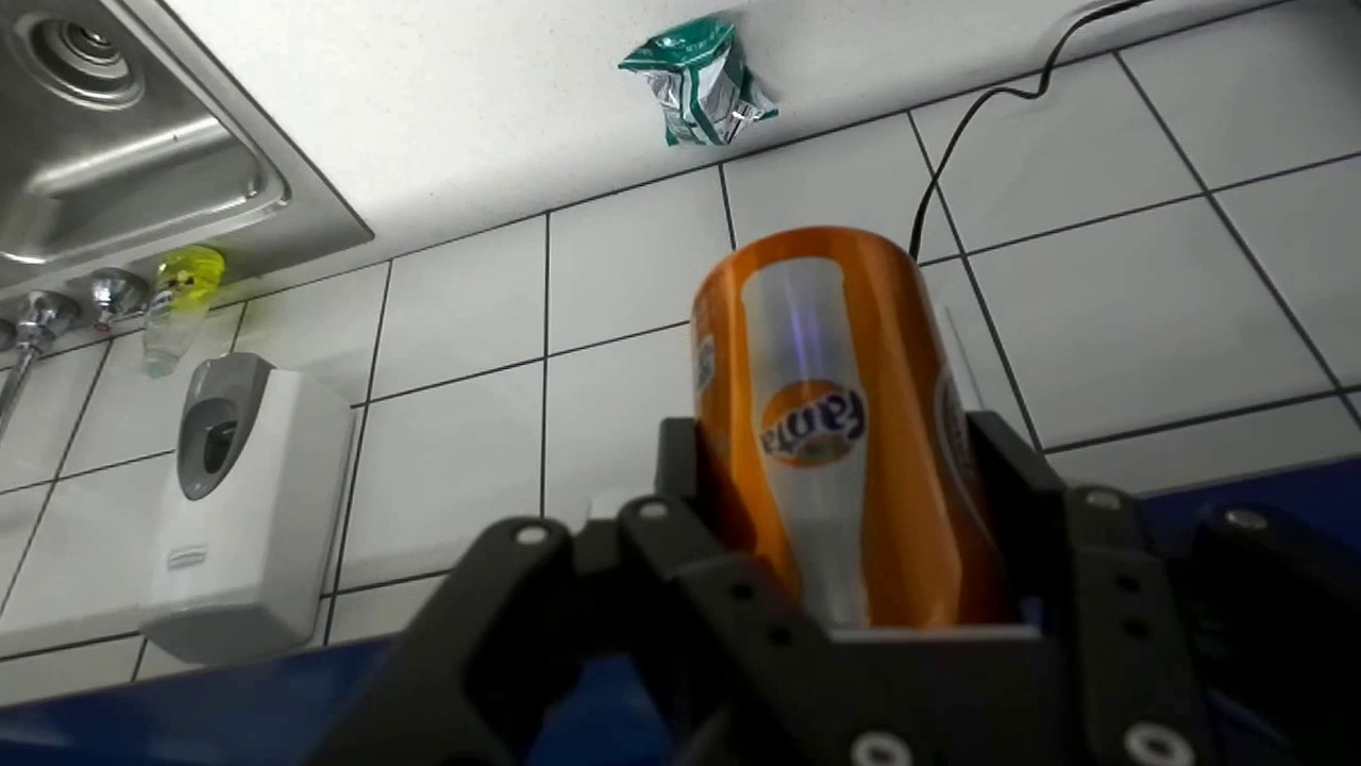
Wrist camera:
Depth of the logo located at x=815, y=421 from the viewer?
Estimated at 0.138 meters.
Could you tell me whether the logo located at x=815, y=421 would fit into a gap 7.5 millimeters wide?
No
